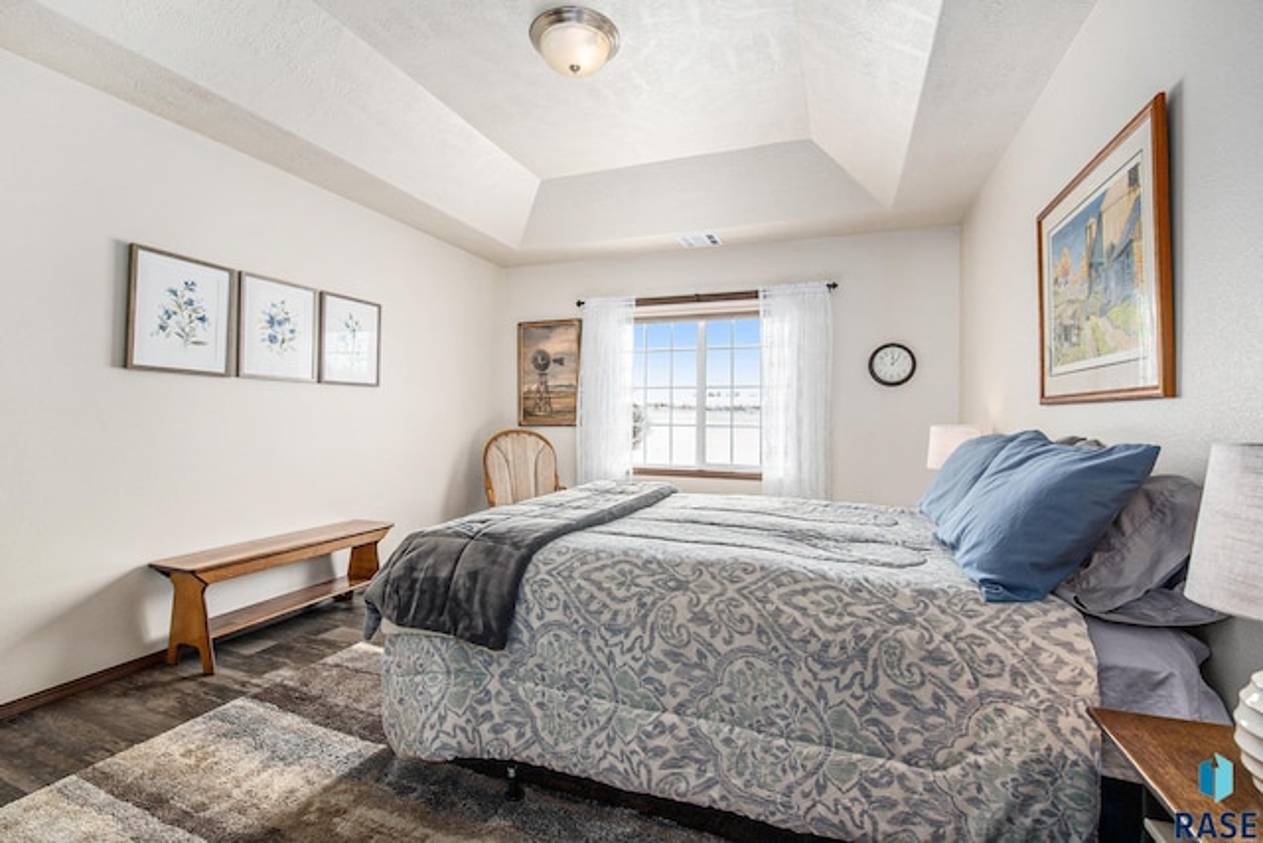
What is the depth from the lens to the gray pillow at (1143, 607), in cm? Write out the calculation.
Edges: (1077, 605), (1224, 617)
Real size across the view: about 33.3 cm
Apparent size = sqrt((1224 - 1077)^2 + (617 - 605)^2) = 147 px
Focal length: about 580 px
Distance from the camera = focal length * real size / apparent size = 580 * 33.3 / 147 = 131.4 cm
